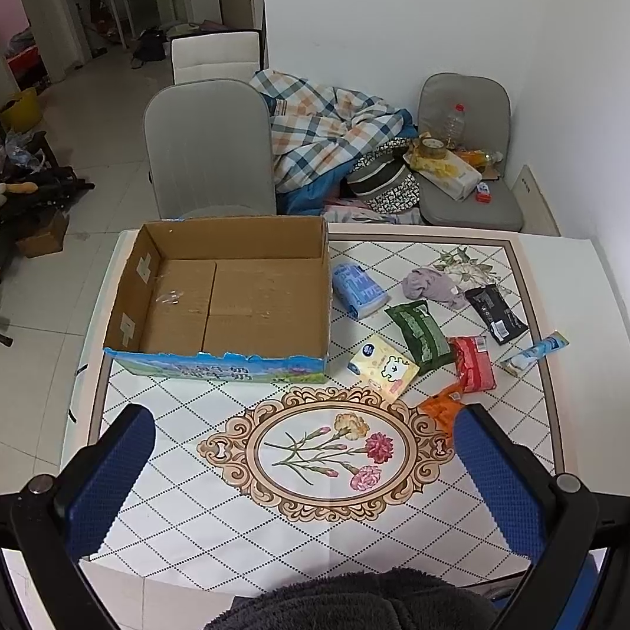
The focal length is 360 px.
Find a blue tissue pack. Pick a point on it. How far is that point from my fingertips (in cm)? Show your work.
Where the fingertips would meet: pixel (302, 394), depth ≈ 13.1 cm
Blue tissue pack: pixel (358, 289), depth ≈ 60.3 cm
Ahead = object depth − fingertip depth = 60.3 − 13.1 = 47.2 cm
Right of the fingertips ≈ 9.4 cm
Down from the fingertips ≈ -5.2 cm
Straight-line distance = √(ahead² + right² + down²) = √(47.2² + 9.4² + (-5.2)²) = 48.4 cm
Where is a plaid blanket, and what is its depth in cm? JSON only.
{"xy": [331, 129], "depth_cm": 112.2}
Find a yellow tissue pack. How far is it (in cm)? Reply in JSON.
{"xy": [384, 368], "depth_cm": 52.0}
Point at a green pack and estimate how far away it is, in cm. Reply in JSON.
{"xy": [420, 334], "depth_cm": 55.7}
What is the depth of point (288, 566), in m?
0.412
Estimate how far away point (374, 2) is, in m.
0.872
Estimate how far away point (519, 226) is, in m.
1.119
